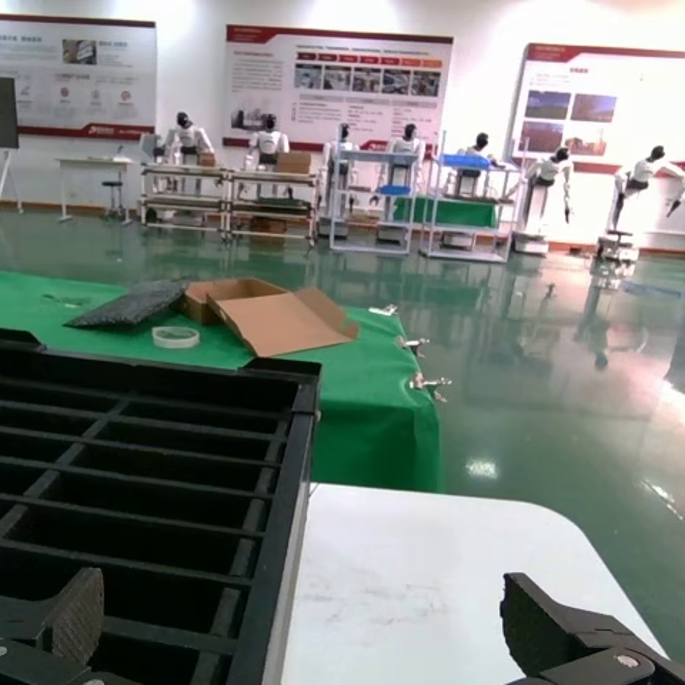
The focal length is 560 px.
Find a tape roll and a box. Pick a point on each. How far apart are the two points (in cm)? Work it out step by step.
Tape roll: pixel (169, 336), depth ≈ 111.9 cm
Box: pixel (273, 321), depth ≈ 117.3 cm
Gap in the image plane ≈ 21.0 cm
Depth gap = 117.3 − 111.9 = 5.4 cm
Total distance = √(gap in the image plane² + depth gap²) = √(21.0² + 5.4²) = 21.7 cm
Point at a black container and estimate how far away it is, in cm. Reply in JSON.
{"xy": [13, 464], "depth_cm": 37.4}
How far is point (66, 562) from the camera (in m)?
0.293
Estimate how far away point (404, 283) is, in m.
5.148
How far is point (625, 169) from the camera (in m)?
6.127
